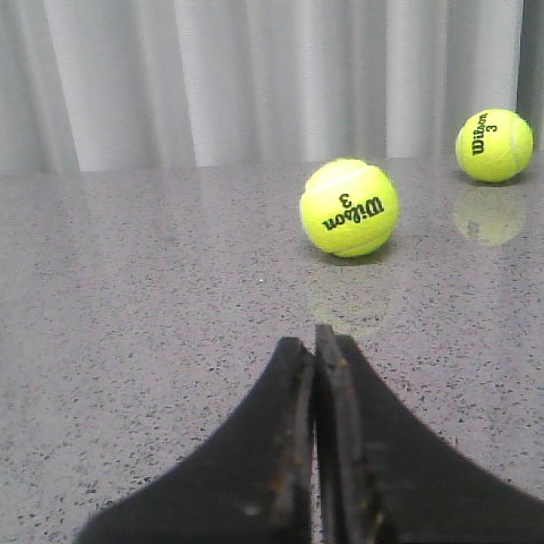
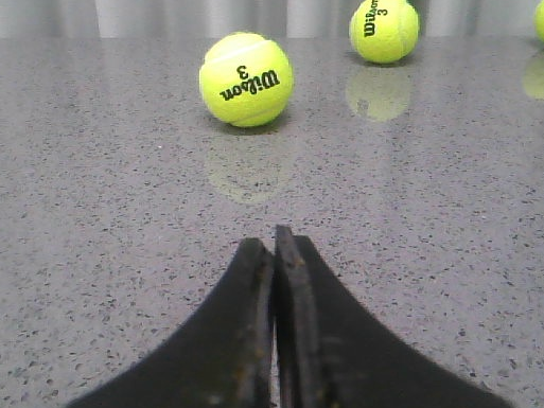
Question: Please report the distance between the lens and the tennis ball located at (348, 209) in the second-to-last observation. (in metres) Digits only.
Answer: 0.358

